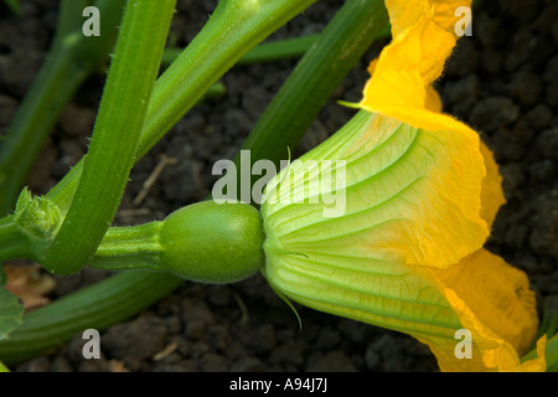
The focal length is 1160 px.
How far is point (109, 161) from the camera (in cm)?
43.6
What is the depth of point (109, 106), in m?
0.429
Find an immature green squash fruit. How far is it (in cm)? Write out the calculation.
Pixel: (213, 242)
Edge pixels: (160, 243), (263, 240)
Span in the image = √((263 − 160)² + (243 − 240)²) = 103 px
Real span ≈ 4.1 cm
Distance = focal length × real span / span in the image = 1160 × 4.1 / 103 = 46.2 cm
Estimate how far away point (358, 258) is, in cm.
44.6
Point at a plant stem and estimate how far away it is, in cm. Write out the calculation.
Pixel: (130, 248)
Edge pixels: (93, 257), (158, 242)
Span in the image = √((158 − 93)² + (257 − 242)²) = 67 px
Real span ≈ 2.7 cm
Distance = focal length × real span / span in the image = 1160 × 2.7 / 67 = 46.7 cm
